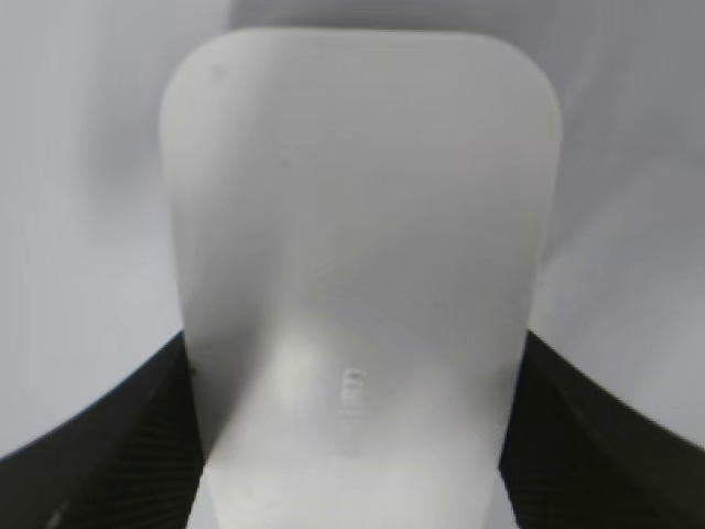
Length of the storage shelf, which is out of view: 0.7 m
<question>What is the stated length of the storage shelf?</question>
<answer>The stated length of the storage shelf is 0.7 m.</answer>
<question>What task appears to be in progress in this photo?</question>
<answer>Grasping or holding a pale object</answer>
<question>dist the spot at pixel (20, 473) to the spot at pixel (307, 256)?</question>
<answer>2 inches</answer>
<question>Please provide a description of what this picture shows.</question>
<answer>The picture shows a blurry close-up of a smooth, pale grey object with rounded corners between two black gripper fingers, against a grey background.</answer>
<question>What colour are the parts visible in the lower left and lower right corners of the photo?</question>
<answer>Black</answer>
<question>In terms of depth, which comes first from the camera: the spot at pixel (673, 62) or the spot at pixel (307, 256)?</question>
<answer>the spot at pixel (307, 256)</answer>
